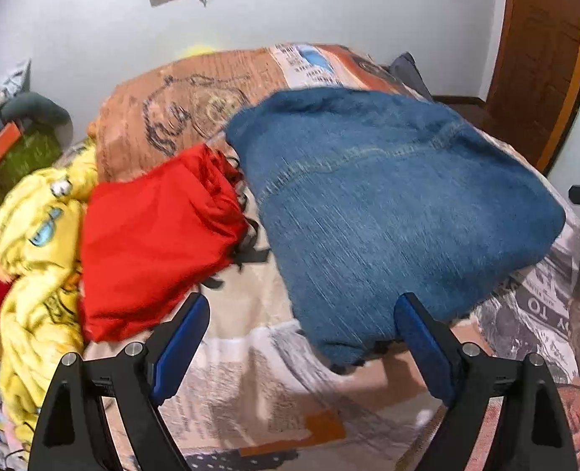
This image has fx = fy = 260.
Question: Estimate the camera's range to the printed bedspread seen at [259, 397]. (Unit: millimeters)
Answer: 157 millimeters from the camera.

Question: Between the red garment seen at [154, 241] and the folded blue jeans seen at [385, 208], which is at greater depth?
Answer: The red garment is further.

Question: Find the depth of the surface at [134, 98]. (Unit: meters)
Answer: It's about 0.396 meters away.

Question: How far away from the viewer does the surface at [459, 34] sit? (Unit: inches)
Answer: The surface at [459, 34] sits about 42.3 inches away.

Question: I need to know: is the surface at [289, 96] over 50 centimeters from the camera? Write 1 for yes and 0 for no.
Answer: 0

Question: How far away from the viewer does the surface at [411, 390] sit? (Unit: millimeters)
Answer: Somewhere near 124 millimeters.

